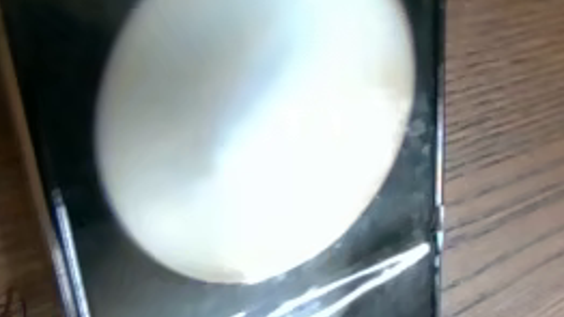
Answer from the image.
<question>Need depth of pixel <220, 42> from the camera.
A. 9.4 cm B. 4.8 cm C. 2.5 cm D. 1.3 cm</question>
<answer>A. 9.4 cm</answer>
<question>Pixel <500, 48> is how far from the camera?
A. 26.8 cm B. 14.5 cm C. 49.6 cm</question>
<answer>B. 14.5 cm</answer>
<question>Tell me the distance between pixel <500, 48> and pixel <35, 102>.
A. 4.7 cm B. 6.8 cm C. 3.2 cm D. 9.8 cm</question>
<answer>D. 9.8 cm</answer>
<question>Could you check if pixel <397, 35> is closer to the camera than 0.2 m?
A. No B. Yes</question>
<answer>B. Yes</answer>
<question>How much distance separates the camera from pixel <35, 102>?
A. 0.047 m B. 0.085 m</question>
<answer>B. 0.085 m</answer>
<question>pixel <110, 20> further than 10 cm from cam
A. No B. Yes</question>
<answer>A. No</answer>
